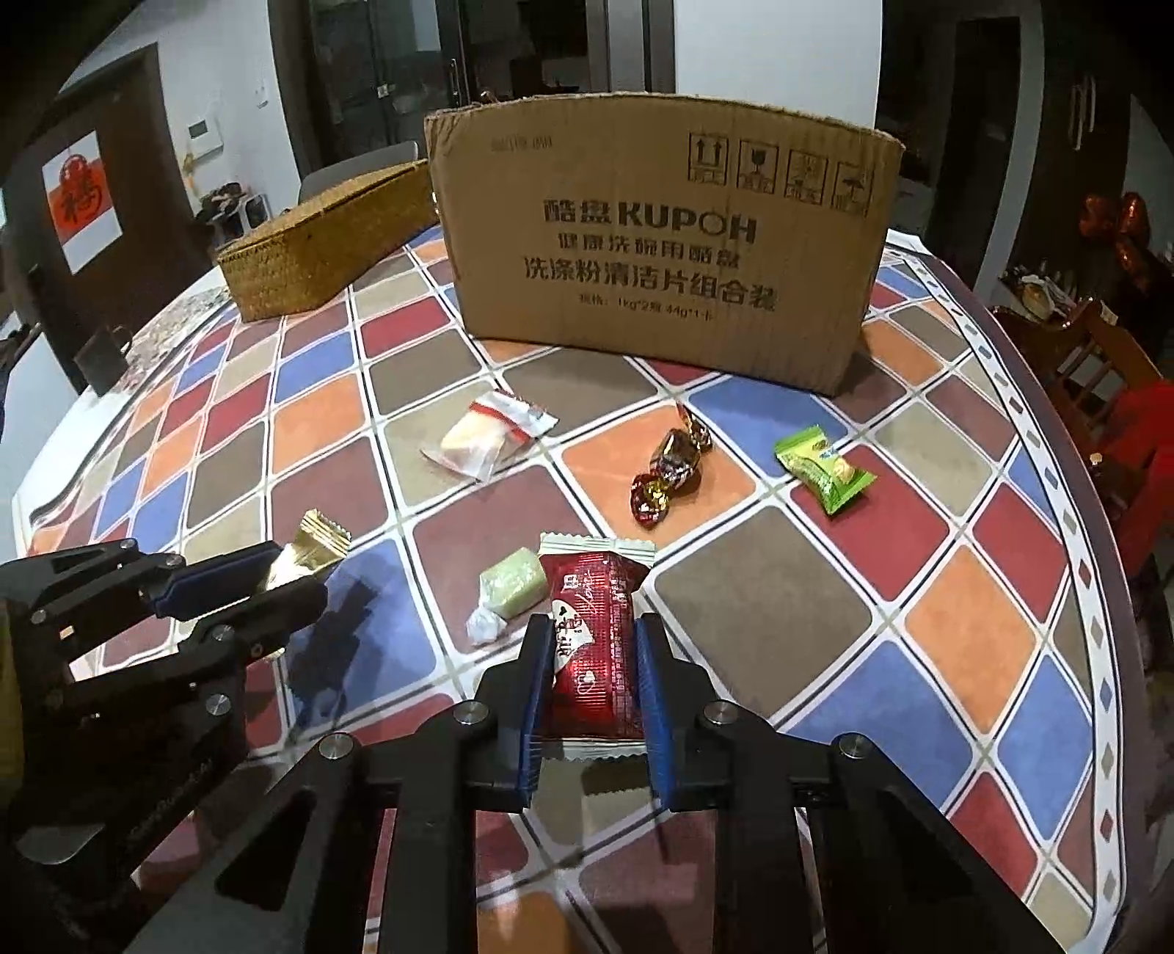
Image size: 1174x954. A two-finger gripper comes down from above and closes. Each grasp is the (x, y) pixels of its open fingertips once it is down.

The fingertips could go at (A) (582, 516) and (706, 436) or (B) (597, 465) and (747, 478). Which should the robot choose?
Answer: B

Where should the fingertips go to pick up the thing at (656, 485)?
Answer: [[625, 459], [700, 511]]

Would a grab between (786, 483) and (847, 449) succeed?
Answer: No

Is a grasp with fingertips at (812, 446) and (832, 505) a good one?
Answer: No

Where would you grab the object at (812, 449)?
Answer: [[786, 507], [861, 456]]

